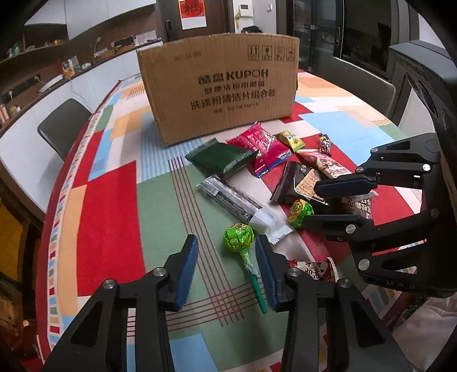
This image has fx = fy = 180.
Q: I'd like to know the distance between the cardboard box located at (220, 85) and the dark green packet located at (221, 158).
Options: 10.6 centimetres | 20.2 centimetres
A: 10.6 centimetres
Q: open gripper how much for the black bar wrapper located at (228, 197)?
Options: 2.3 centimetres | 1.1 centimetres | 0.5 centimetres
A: 2.3 centimetres
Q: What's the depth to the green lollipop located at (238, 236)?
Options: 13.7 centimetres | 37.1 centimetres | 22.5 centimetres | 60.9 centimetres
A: 13.7 centimetres
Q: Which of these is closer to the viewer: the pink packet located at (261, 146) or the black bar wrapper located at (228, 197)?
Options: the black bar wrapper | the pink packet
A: the black bar wrapper
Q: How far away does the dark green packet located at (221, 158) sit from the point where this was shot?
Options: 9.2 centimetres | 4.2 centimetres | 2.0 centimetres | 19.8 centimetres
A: 19.8 centimetres
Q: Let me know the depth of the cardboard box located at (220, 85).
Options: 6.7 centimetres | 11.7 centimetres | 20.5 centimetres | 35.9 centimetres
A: 20.5 centimetres
